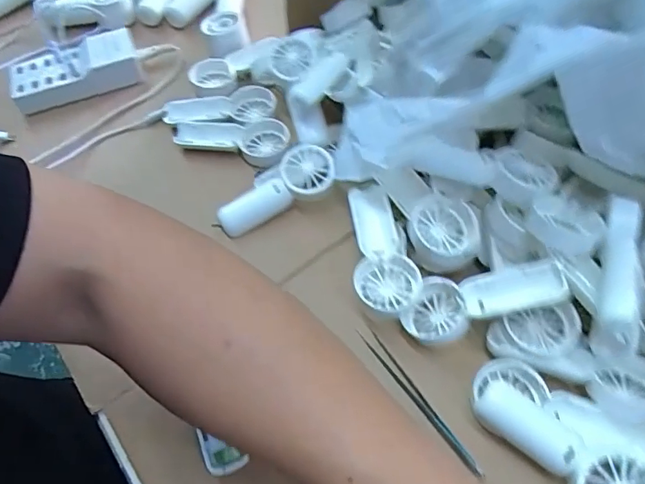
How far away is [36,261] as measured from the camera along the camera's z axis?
21.5 cm

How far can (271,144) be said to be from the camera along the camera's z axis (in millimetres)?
488

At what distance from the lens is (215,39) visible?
1.834ft

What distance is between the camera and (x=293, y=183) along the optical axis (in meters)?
0.436

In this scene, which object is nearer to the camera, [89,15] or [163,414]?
[163,414]

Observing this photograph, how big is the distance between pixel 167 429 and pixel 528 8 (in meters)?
0.373

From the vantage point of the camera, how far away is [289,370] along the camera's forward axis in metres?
0.226

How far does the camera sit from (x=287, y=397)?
0.711 feet

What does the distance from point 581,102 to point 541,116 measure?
94 millimetres

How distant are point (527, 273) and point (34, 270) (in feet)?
0.978

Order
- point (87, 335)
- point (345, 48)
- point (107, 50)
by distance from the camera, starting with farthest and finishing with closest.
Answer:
point (107, 50), point (345, 48), point (87, 335)

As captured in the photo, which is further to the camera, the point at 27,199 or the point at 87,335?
the point at 87,335

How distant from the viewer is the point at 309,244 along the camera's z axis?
44.0 cm

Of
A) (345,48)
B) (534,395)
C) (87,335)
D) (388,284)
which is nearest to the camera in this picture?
(87,335)

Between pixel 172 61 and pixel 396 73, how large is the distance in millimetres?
294

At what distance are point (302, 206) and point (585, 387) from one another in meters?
0.251

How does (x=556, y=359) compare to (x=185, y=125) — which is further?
(x=185, y=125)

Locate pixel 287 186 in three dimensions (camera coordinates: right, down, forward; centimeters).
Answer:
(-3.1, -4.8, 43.4)

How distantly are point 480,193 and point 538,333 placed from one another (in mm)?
110

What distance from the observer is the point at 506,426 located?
0.320m

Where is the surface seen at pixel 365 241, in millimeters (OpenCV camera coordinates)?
(33, 0, 394)

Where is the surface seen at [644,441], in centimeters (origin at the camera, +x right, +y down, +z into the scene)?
(20.2, 12.6, 32.5)

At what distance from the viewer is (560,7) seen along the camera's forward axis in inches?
12.88
